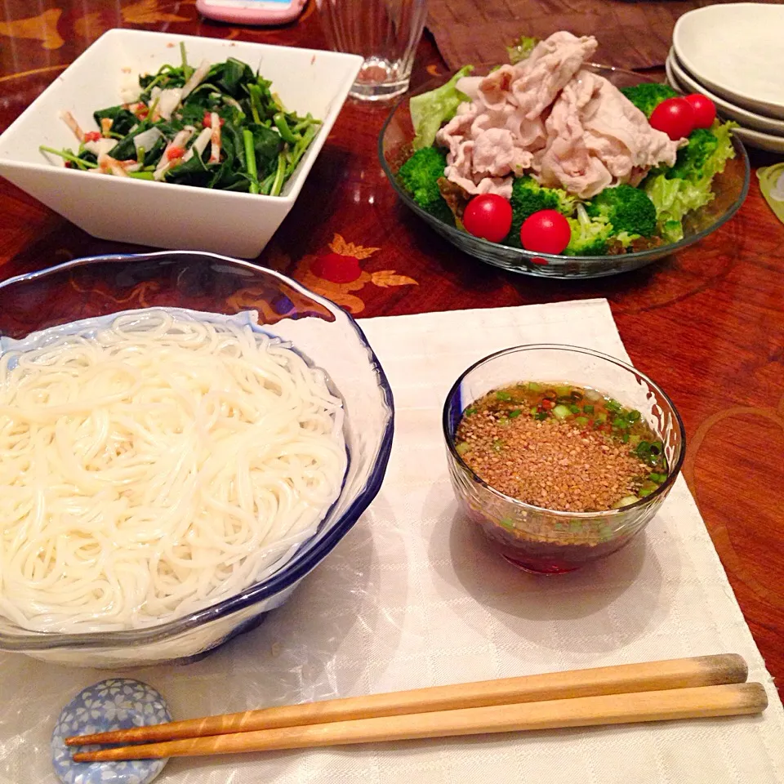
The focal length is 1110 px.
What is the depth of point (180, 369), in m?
0.446
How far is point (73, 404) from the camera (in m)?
0.429
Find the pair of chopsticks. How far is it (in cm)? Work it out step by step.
Position in the image: (457, 712)
Opposite edges: (65, 741), (761, 688)
Apparent size = sqrt((761 - 65)^2 + (741 - 688)^2) = 698 px
Real size: about 24.1 cm
Distance from the camera = focal length * real size / apparent size = 1110 * 24.1 / 698 = 38.3 cm
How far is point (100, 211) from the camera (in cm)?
56.4
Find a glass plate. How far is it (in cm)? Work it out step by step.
Position in the image: (564, 265)
Opposite edges: (388, 176), (728, 219)
Apparent size = sqrt((728 - 388)^2 + (219 - 176)^2) = 343 px
Real size: about 17.8 cm
Distance from the camera = focal length * real size / apparent size = 1110 * 17.8 / 343 = 57.6 cm
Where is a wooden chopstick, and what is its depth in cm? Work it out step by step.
Position in the image: (465, 722)
Opposite edges: (73, 756), (764, 697)
Apparent size = sqrt((764 - 73)^2 + (756 - 697)^2) = 694 px
Real size: about 23.9 cm
Distance from the camera = focal length * real size / apparent size = 1110 * 23.9 / 694 = 38.2 cm
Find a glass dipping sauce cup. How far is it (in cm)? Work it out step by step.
Position in the image: (547, 525)
Opposite edges: (539, 572), (578, 347)
Apparent size = sqrt((578 - 539)^2 + (572 - 347)^2) = 228 px
Real size: about 8.7 cm
Distance from the camera = focal length * real size / apparent size = 1110 * 8.7 / 228 = 42.4 cm
